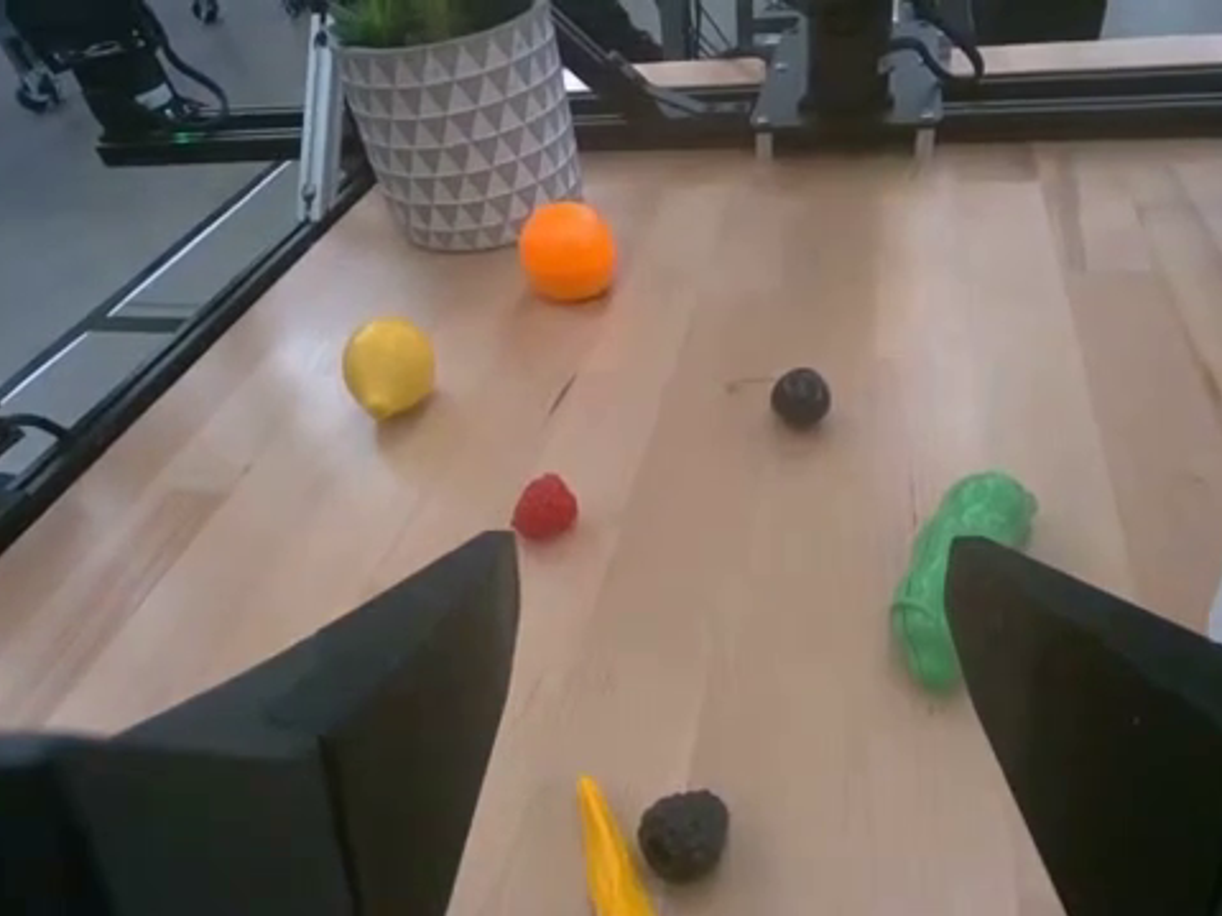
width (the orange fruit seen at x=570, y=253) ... 50 mm.
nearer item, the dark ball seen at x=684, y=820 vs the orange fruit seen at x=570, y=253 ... The dark ball.
